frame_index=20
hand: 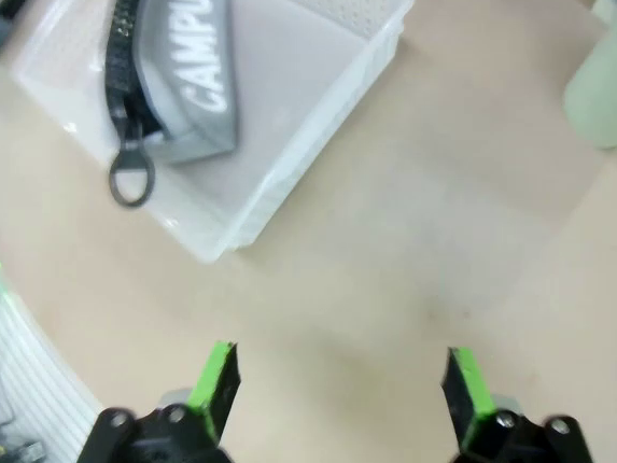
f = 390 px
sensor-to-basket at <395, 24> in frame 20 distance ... 22.0 cm
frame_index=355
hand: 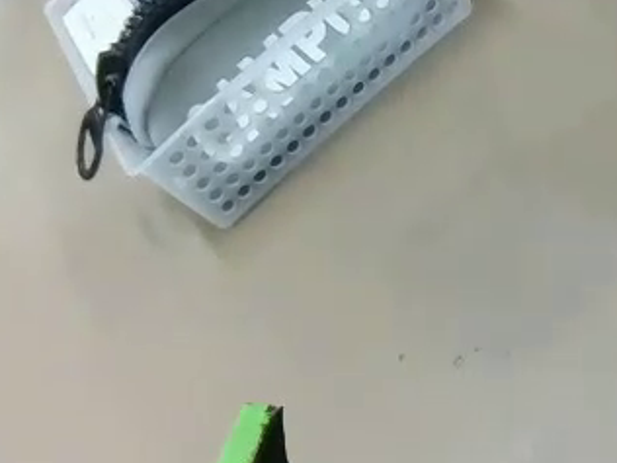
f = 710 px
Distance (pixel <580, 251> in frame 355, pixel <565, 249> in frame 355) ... 0.7 cm
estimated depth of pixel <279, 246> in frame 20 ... 30.3 cm
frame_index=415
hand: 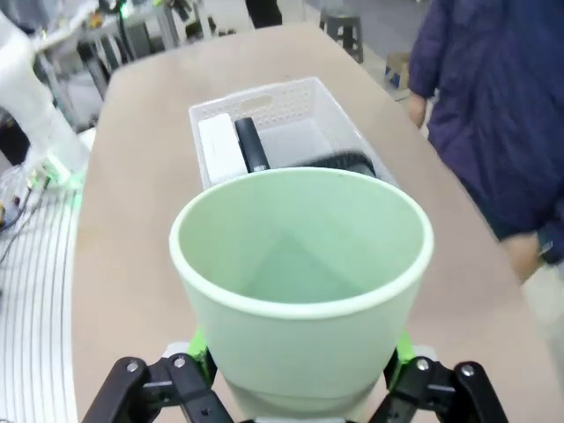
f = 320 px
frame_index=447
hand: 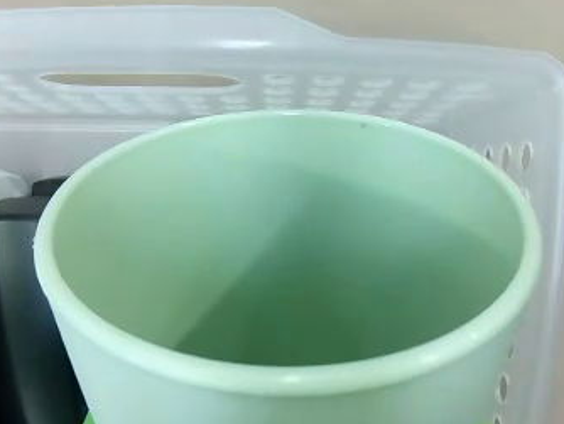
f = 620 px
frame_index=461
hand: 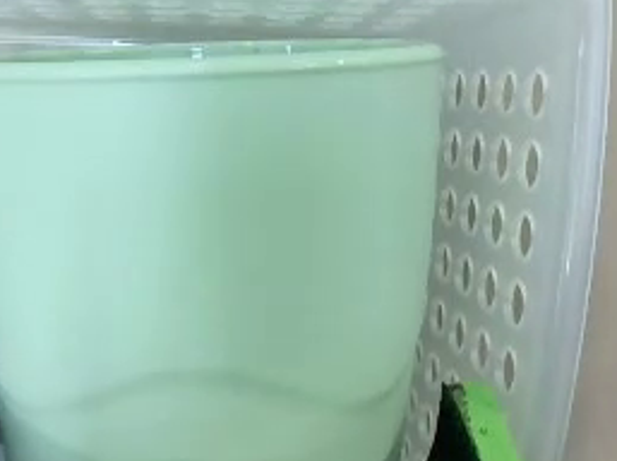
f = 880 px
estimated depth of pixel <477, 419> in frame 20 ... 9.3 cm
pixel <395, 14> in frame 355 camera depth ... 35.2 cm
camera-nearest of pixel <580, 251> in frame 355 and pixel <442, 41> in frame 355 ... Pixel <580, 251> in frame 355
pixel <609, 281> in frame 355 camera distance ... 24.9 cm
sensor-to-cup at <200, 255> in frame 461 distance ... 9.7 cm
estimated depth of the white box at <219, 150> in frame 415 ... 40.1 cm
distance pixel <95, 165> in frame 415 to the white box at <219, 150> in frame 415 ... 35.1 cm
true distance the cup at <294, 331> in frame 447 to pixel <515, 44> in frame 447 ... 12.6 cm
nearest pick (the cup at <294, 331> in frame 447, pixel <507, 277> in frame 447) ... Pixel <507, 277> in frame 447
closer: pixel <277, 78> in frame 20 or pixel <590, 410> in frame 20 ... Pixel <590, 410> in frame 20
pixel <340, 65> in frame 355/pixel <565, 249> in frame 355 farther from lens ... Pixel <340, 65> in frame 355
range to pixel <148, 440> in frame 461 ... 10.5 cm
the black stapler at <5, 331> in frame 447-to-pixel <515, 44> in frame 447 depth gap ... 5.1 cm
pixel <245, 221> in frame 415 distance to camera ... 11.5 cm
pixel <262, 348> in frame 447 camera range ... 13.4 cm
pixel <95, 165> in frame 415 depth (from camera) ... 58.3 cm
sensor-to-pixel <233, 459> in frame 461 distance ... 10.7 cm
